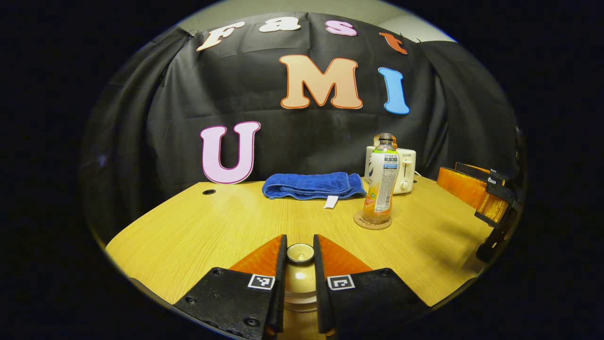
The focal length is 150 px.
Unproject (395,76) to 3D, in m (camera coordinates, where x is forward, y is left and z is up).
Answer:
(0.489, -0.468, 0.554)

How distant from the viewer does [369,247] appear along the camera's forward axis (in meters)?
0.211

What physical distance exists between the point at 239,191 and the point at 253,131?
0.965 feet

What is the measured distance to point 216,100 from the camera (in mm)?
572

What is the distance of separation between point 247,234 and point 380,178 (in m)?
0.279

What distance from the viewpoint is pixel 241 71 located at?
52.3cm

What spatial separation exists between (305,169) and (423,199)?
1.619 ft

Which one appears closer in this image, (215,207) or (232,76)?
(215,207)

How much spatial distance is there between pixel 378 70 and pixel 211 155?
0.940 meters

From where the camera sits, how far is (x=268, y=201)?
0.434 meters

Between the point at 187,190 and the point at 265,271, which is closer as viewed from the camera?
the point at 265,271

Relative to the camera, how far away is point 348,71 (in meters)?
0.503

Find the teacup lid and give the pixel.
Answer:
(300,253)

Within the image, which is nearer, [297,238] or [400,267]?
[400,267]

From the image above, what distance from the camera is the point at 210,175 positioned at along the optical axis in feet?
2.009

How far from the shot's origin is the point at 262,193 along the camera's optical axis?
0.498 metres

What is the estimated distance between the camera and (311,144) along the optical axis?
62.0 cm

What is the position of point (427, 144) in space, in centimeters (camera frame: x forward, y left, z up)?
(57.0, -65.9, 17.5)
